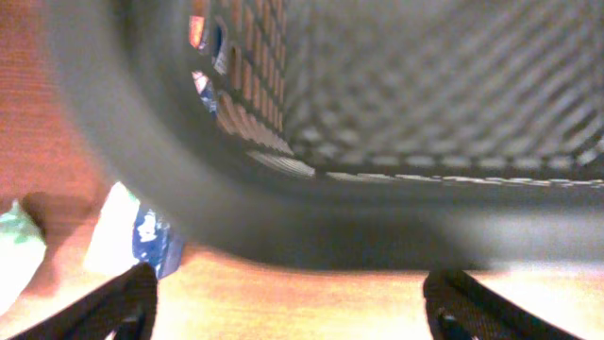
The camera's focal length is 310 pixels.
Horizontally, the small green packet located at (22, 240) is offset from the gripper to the left.
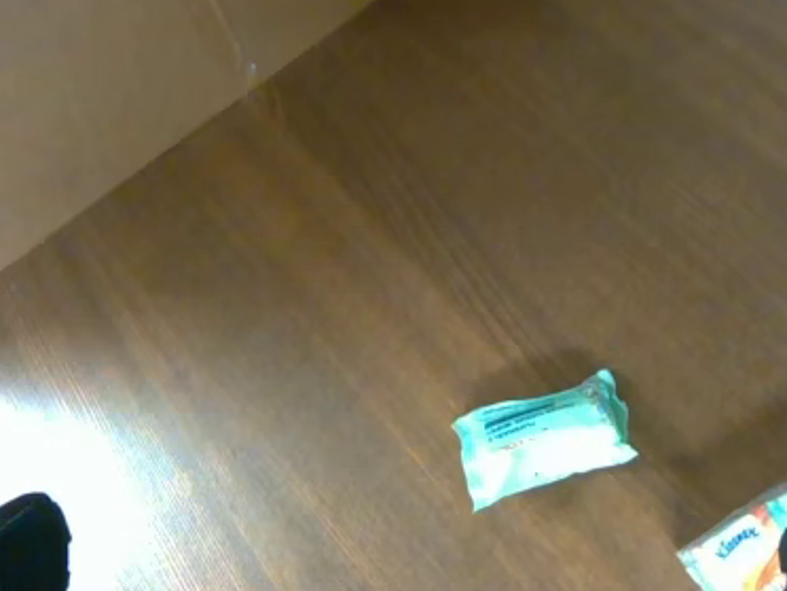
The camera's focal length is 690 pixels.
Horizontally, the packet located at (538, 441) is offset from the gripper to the right.
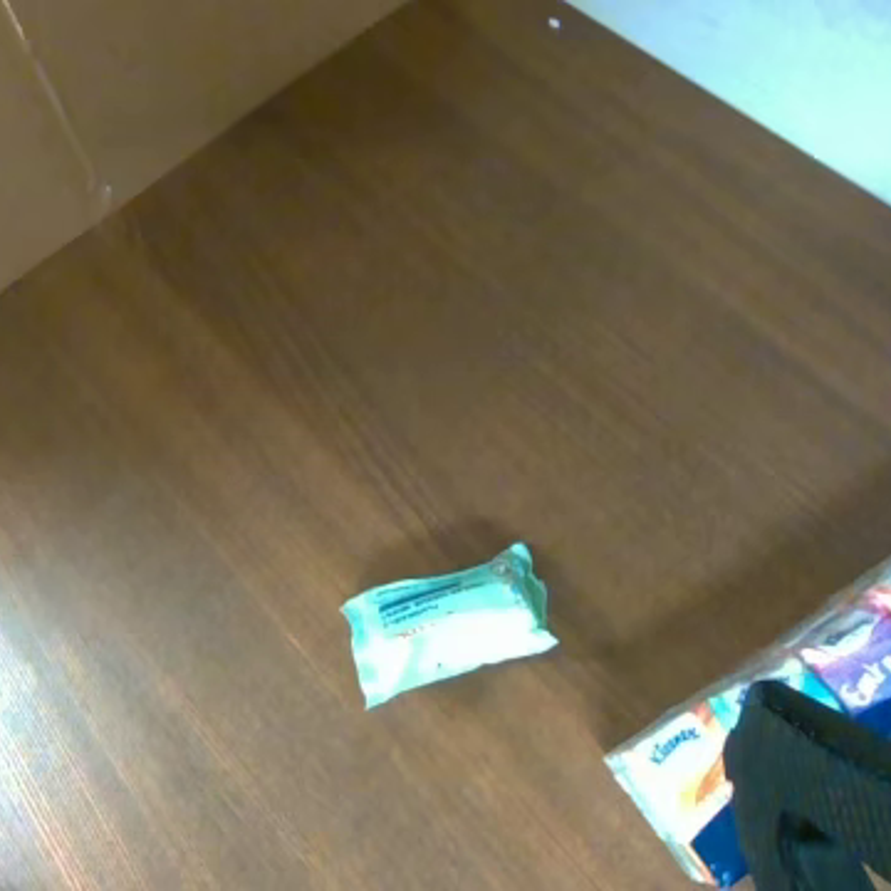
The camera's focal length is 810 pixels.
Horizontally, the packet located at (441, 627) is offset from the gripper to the right.
